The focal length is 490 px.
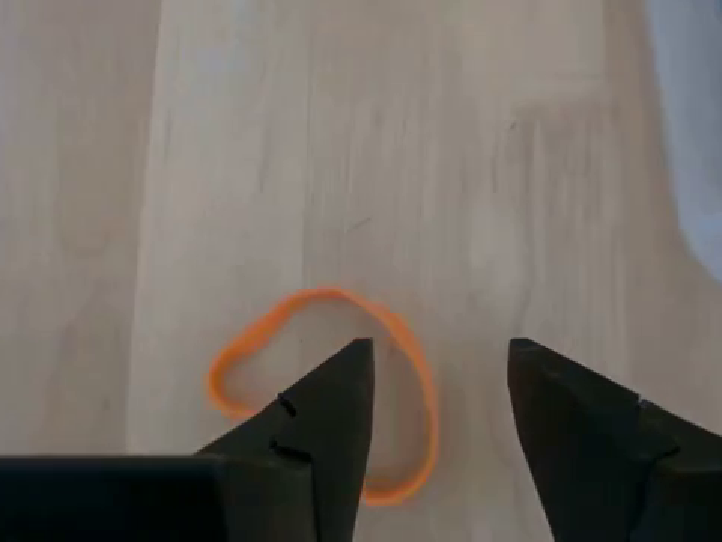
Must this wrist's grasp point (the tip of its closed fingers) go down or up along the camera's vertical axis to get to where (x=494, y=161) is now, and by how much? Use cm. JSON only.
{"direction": "up", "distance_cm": 5.2}

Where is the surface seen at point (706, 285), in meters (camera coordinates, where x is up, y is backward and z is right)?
(-0.004, -0.135, 0.101)

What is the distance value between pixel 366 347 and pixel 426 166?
66mm

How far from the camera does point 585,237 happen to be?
0.454 feet

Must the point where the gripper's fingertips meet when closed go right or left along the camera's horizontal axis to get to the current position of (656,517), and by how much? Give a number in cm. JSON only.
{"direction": "right", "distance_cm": 1.7}

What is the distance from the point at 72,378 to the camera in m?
0.13

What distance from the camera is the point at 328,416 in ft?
0.23

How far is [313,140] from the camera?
0.473 feet

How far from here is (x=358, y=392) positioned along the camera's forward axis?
8.3 cm

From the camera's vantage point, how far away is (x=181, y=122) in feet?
0.48

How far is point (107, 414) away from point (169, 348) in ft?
0.07

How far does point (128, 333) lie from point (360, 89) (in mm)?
96

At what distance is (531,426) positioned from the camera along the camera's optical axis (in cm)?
9.0

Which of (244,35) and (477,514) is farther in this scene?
(244,35)

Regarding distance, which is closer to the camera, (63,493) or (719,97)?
(63,493)

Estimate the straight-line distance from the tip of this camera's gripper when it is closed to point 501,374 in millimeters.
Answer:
33

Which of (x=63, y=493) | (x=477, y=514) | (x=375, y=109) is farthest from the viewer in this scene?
(x=375, y=109)

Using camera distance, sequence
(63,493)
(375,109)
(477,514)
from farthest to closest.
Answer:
(375,109) → (477,514) → (63,493)

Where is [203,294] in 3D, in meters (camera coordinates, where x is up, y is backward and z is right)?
(-0.006, -0.136, -0.043)

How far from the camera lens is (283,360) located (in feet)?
0.43

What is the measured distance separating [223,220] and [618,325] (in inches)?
4.57

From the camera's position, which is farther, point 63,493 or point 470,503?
point 470,503

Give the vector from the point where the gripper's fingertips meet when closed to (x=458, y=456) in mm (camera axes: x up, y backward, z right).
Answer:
(-30, -20, 8)

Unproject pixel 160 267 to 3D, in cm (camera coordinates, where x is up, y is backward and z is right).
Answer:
(0.1, -13.8, -5.5)

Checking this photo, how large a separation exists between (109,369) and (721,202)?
18.1 centimetres

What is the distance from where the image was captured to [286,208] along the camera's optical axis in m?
0.14

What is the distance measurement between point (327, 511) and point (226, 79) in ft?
0.41
